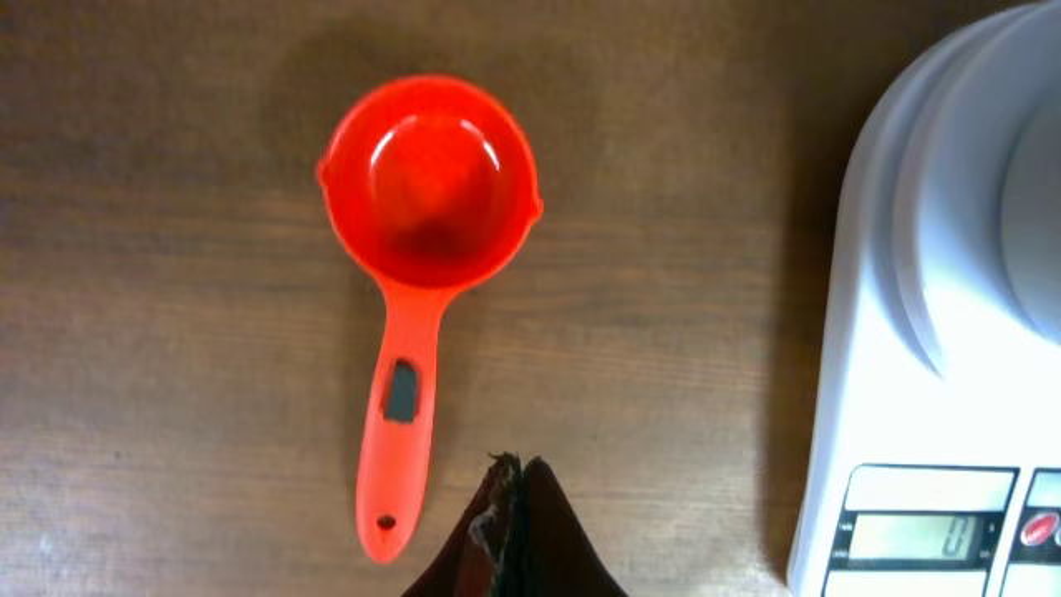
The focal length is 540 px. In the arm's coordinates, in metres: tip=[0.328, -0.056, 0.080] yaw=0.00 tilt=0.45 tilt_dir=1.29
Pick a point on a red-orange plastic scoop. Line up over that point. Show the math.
Red-orange plastic scoop: pixel (428, 176)
Where the gripper would land: (493, 391)
Gap right in the picture ≈ -0.022 m
Gap up in the picture ≈ 0.071 m
Picture right, in the arm's axes = (cos(yaw), sin(yaw)) = (cos(0.00), sin(0.00)) = (1.000, 0.000)
Picture up, in the arm's axes = (-sin(yaw), cos(yaw)) = (0.000, 1.000)
Move = gap right × picture right + gap up × picture up = -0.022 × (1.000, 0.000) + 0.071 × (0.000, 1.000) = (-0.022, 0.071) m
Goal = tip + move = (0.328, -0.056) + (-0.022, 0.071) = (0.306, 0.015) m
Distance to move = √((-0.022)² + 0.071²) = 0.074 m
Lined up before the move (within 0.02 m)? 0.074 ≥ 0.02, so no
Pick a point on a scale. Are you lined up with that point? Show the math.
Scale: pixel (930, 514)
Where the gripper would land: (493, 391)
Gap right in the picture ≈ 0.156 m
Gap up in the picture ≈ -0.044 m
Picture right, in the arm's axes = (cos(yaw), sin(yaw)) = (cos(0.00), sin(0.00)) = (1.000, 0.000)
Picture up, in the arm's axes = (-sin(yaw), cos(yaw)) = (0.000, 1.000)
Move = gap right × picture right + gap up × picture up = 0.156 × (1.000, 0.000) + (-0.044) × (0.000, 1.000) = (0.156, -0.044) m
Goal = tip + move = (0.328, -0.056) + (0.156, -0.044) = (0.484, -0.100) m
Distance to move = √(0.156² + (-0.044)²) = 0.162 m
Lined up (within 0.02 m)? 0.162 ≥ 0.02, so no
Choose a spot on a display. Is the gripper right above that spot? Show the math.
Display: pixel (892, 536)
Where the gripper would land: (493, 391)
Gap right in the picture ≈ 0.142 m
Gap up in the picture ≈ -0.052 m
Picture right, in the arm's axes = (cos(yaw), sin(yaw)) = (cos(0.00), sin(0.00)) = (1.000, 0.000)
Picture up, in the arm's axes = (-sin(yaw), cos(yaw)) = (0.000, 1.000)
Move = gap right × picture right + gap up × picture up = 0.142 × (1.000, 0.000) + (-0.052) × (0.000, 1.000) = (0.142, -0.052) m
Goal = tip + move = (0.328, -0.056) + (0.142, -0.052) = (0.470, -0.108) m
Distance to move = √(0.142² + (-0.052)²) = 0.151 m
Lined up (within 0.02 m)? 0.151 ≥ 0.02, so no
